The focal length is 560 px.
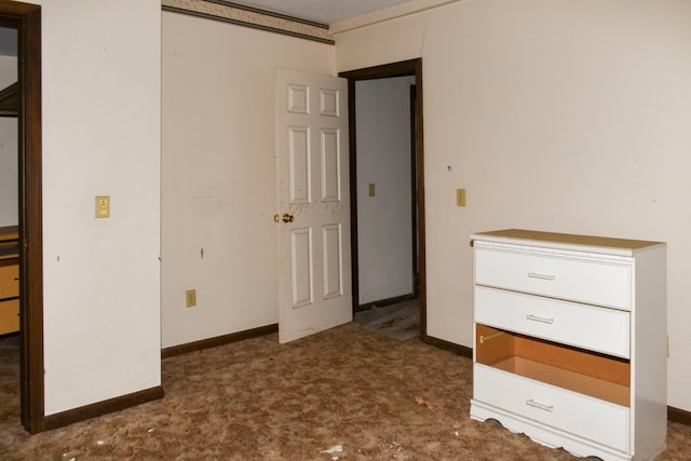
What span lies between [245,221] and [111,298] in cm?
138

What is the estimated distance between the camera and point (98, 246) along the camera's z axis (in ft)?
8.88

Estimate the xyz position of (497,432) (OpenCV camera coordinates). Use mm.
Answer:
(696, 926, 2551)

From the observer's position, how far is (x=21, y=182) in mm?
2527

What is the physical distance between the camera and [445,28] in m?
3.63

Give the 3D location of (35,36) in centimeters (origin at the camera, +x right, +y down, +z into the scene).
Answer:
(-138, -86, 246)

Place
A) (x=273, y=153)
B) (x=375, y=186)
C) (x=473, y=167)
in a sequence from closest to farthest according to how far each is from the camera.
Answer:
(x=473, y=167)
(x=273, y=153)
(x=375, y=186)

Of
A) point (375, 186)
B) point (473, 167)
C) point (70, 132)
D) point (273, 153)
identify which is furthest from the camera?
point (375, 186)

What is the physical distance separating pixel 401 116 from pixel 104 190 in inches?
122

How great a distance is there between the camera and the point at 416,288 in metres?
5.37

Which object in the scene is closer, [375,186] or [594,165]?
[594,165]

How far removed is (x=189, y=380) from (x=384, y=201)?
2.46m

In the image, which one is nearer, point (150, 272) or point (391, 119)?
point (150, 272)

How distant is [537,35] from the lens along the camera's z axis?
312 centimetres

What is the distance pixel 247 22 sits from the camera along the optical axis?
3.93m

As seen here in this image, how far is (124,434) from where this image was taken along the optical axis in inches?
100

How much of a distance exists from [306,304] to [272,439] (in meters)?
1.62

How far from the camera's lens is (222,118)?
3.83m

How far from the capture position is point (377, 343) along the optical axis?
390cm

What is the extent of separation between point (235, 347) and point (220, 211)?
95 centimetres

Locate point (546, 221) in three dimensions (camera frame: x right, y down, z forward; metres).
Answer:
(1.14, -0.05, 3.13)

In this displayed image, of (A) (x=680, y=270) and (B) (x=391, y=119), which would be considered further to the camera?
(B) (x=391, y=119)

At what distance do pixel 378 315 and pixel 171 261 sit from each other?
71.9 inches
